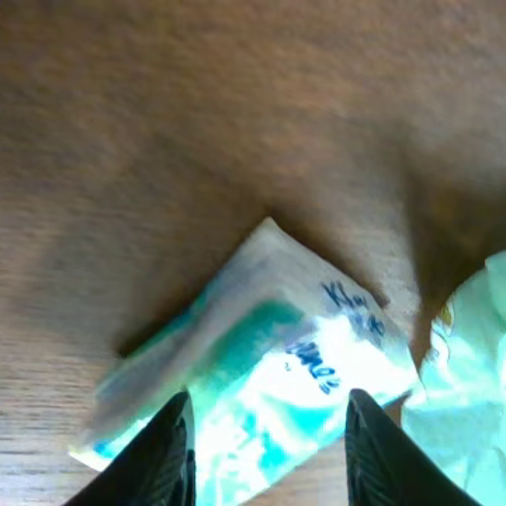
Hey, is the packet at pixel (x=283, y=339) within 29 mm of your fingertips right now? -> Yes.
